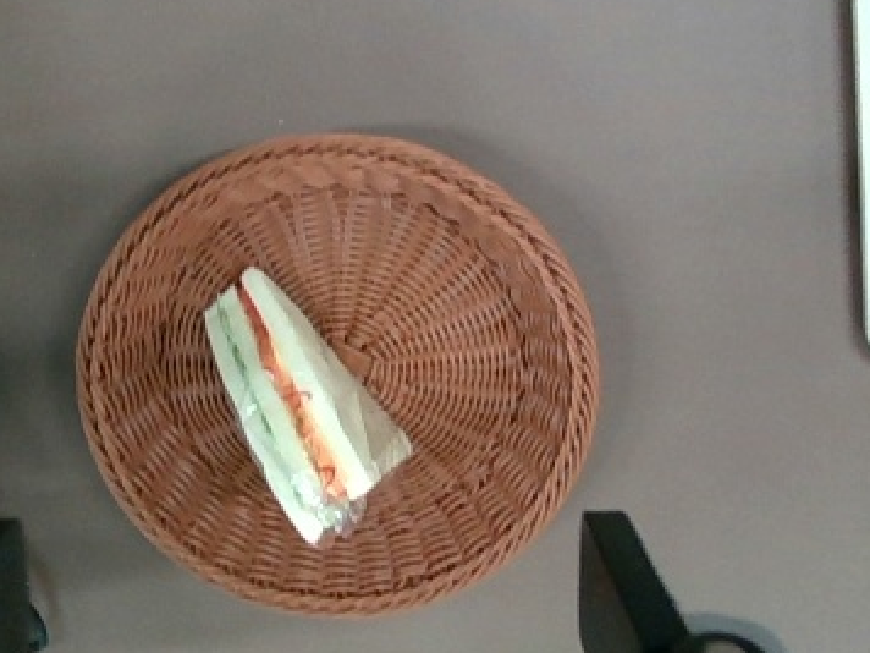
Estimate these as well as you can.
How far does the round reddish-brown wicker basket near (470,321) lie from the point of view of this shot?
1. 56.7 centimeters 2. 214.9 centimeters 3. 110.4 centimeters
1

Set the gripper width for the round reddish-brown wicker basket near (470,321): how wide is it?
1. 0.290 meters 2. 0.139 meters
1

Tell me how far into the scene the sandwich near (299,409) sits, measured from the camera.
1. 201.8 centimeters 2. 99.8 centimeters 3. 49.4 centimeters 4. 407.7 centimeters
3

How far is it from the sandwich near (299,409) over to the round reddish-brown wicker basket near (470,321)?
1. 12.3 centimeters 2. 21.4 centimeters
1

